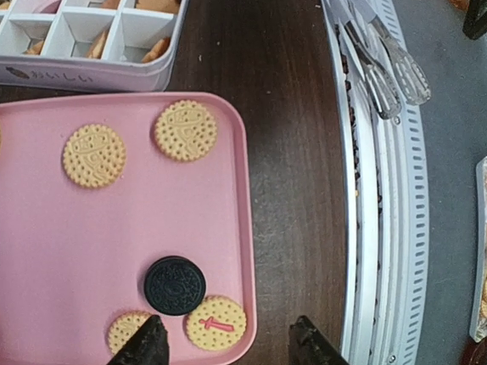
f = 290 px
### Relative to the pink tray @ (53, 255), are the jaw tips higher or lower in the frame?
In the frame, the jaw tips appear lower than the pink tray @ (53, 255).

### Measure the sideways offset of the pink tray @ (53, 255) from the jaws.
The lateral move that lines the hand up with the pink tray is 134mm to the left.

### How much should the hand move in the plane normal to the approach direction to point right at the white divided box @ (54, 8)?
In its own frame, the gripper should go toward the white divided box by 134mm to the left and 140mm up.

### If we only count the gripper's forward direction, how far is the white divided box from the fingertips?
In the pointing direction, the distance still to close between the jaws and the white divided box is 140mm.

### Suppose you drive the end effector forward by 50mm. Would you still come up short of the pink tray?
yes

